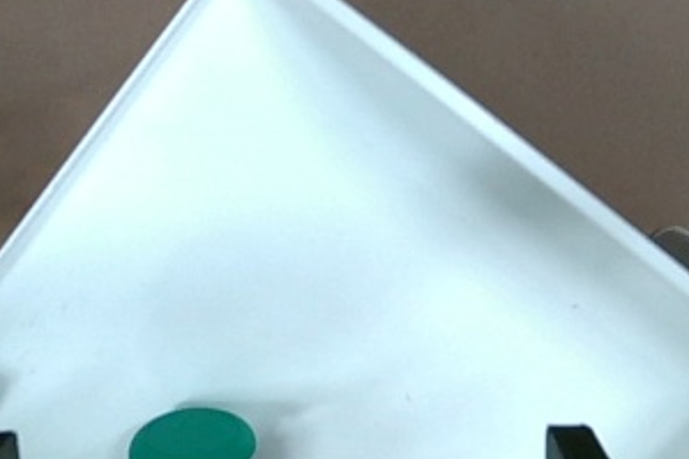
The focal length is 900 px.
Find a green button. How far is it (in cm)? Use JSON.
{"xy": [185, 450], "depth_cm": 26.1}
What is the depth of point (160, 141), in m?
0.281
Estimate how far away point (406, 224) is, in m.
0.284
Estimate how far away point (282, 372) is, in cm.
28.8
